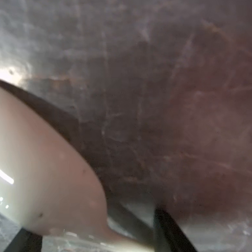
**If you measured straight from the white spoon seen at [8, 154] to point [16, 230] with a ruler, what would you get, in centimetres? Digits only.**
5.3

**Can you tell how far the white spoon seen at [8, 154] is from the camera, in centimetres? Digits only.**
6.2

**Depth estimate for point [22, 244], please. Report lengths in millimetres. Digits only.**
77

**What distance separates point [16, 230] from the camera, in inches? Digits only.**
3.9

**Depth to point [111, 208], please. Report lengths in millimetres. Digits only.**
96

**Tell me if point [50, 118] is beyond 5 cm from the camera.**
Yes

